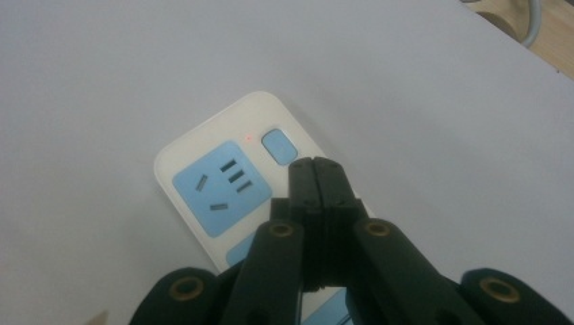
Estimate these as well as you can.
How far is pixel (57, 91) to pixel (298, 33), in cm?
Approx. 15.2 centimetres.
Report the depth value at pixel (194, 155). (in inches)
Approx. 5.5 inches.
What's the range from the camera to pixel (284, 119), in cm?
Approx. 14.9 centimetres.
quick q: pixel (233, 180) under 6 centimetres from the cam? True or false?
False.
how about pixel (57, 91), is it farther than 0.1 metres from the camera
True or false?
True.
